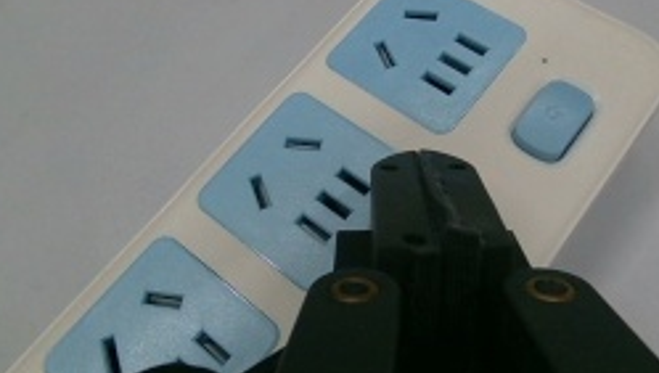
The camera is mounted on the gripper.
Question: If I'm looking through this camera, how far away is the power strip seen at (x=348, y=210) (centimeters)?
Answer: 11.5 cm

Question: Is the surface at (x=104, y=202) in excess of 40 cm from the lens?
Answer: no

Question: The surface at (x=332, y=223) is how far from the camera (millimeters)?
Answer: 114 mm

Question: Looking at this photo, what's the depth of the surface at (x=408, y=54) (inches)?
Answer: 5.1 in

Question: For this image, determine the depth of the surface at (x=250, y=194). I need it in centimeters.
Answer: 12.0 cm

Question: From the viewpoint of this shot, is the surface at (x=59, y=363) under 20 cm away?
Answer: yes

